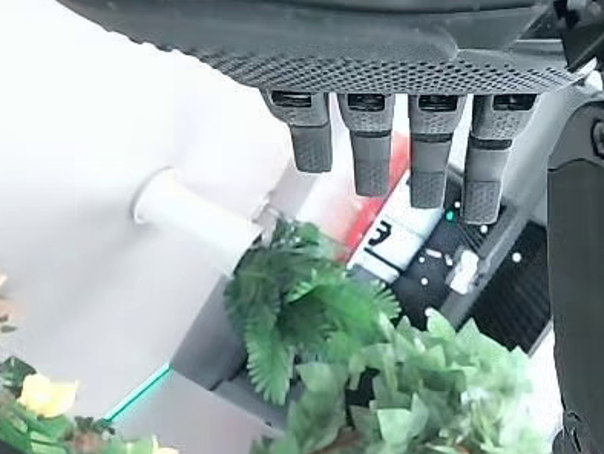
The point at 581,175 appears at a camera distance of 68 mm.
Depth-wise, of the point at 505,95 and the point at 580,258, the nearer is the point at 580,258.
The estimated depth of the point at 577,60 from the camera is 63 mm.
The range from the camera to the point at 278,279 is 1563 mm.
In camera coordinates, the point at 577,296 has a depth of 76 mm.
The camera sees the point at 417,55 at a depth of 62 mm.
